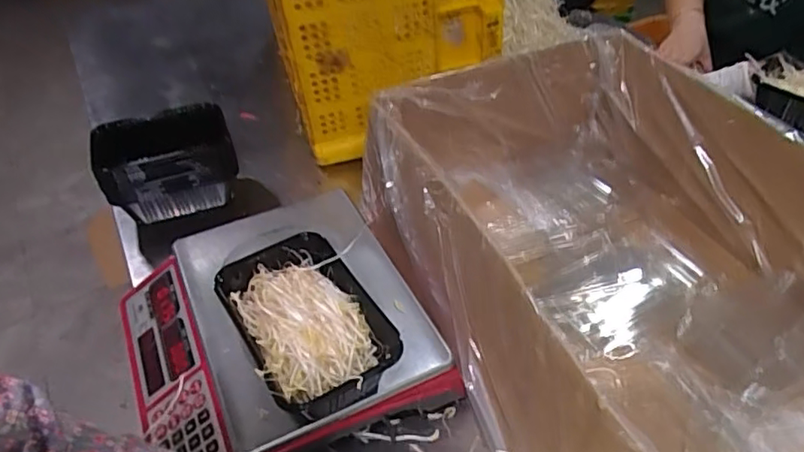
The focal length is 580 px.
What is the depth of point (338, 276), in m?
0.518
